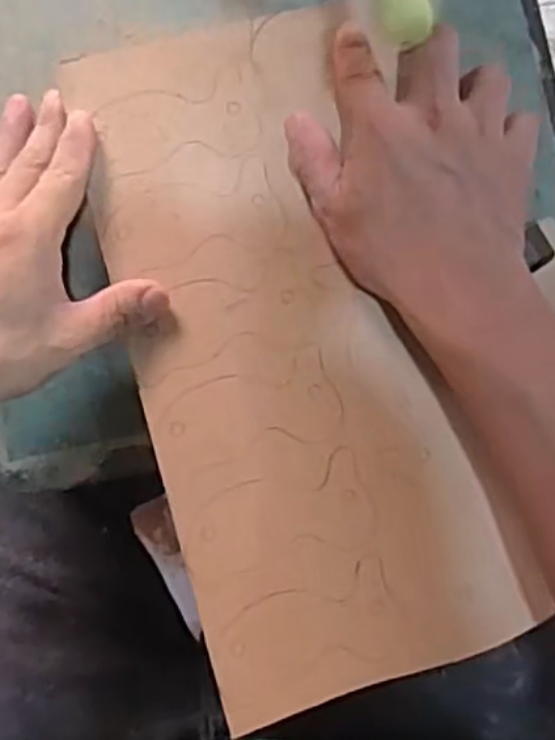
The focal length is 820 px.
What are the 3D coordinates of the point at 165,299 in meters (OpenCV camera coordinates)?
(-0.057, -0.036, 0.423)

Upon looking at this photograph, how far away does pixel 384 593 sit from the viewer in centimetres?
42.2

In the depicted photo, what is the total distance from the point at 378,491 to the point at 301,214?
0.15 m

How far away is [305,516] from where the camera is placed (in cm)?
42.5

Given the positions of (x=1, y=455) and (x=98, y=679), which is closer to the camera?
(x=1, y=455)

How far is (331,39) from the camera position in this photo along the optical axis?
453 millimetres

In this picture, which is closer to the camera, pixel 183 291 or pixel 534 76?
pixel 183 291

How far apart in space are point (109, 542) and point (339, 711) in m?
0.20

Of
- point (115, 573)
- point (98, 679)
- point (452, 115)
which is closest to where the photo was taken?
point (452, 115)

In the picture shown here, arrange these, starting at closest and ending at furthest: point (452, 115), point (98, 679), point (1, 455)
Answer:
point (452, 115) < point (1, 455) < point (98, 679)

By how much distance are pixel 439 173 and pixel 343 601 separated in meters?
0.22

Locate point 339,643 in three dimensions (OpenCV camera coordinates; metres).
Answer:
(0.032, 0.139, 0.418)

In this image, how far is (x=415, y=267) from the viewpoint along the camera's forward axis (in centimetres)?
39.0

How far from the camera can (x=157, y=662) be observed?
1.734ft

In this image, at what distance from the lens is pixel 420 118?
1.315ft

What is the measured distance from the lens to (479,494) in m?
0.43

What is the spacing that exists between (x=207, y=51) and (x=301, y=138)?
7.5 cm

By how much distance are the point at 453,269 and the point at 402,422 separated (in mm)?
89

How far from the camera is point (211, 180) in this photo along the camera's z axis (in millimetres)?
444

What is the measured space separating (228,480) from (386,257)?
0.453ft

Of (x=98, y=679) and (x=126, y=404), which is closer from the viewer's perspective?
(x=126, y=404)

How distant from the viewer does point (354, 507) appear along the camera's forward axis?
0.43 metres

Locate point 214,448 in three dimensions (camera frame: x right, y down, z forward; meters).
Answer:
(-0.033, 0.041, 0.425)
